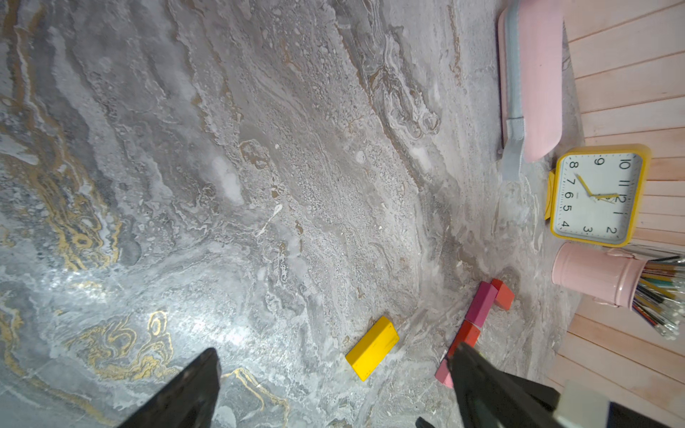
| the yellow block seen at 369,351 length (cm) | 5.7 |
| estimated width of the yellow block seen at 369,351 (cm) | 3.2 |
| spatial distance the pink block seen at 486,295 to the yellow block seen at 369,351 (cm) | 21.6 |
